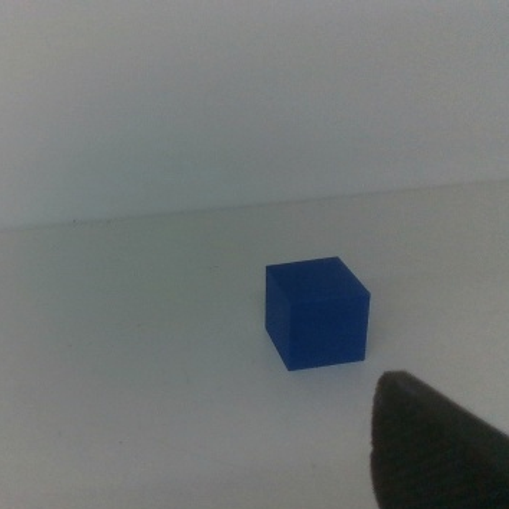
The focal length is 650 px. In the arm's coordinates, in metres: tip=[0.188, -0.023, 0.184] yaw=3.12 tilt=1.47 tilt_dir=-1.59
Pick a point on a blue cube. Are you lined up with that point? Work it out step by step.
Blue cube: at (317, 311)
Where the gripper would land if lowered vertically: below the picture
Offset right in the picture ≈ 0.089 m
Offset up in the picture ≈ 0.236 m
Picture right, in the arm's axes = (cos(yaw), sin(yaw)) = (cos(3.12), sin(3.12)) = (-1.000, 0.022)
Picture up, in the arm's axes = (-sin(yaw), cos(yaw)) = (-0.022, -1.000)
Move = offset right × picture right + offset up × picture up = 0.089 × (-1.000, 0.022) + 0.236 × (-0.022, -1.000) = (-0.094, -0.234) m
Target = tip + move = (0.188, -0.023) + (-0.094, -0.234) = (0.094, -0.257) m
Distance to move = √((-0.094)² + (-0.234)²) = 0.252 m
Lined up (within 0.02 m)? 0.252 ≥ 0.02, so no
